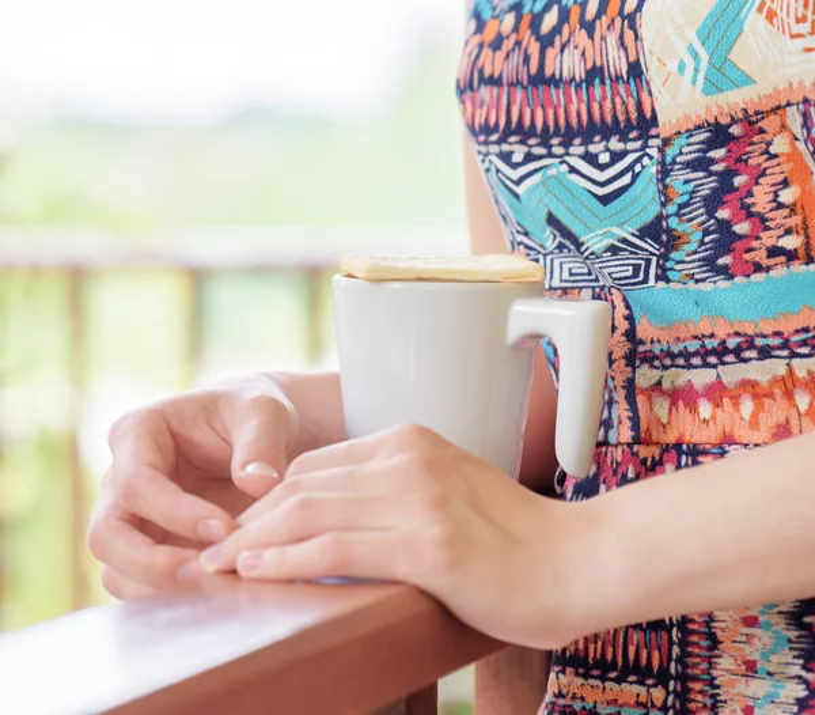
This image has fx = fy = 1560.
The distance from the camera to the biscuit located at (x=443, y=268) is 63.4 centimetres.
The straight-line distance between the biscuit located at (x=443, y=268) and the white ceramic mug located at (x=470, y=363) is 4.0 centimetres.
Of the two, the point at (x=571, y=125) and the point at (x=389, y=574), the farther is the point at (x=571, y=125).
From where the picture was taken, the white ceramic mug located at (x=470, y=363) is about 63.7 centimetres away.
